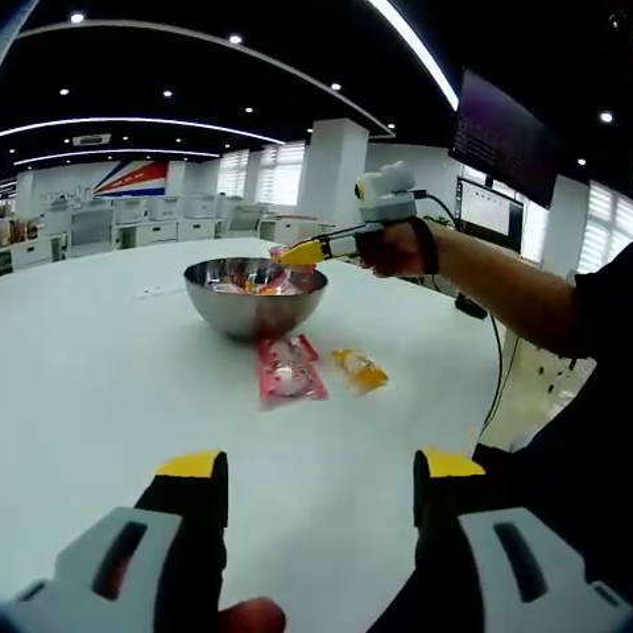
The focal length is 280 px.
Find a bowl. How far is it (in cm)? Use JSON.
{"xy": [249, 317], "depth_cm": 30.6}
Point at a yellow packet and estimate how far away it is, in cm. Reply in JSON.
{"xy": [367, 375], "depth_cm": 31.7}
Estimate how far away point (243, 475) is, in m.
0.18
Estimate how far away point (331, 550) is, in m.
0.14
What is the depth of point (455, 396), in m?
0.32
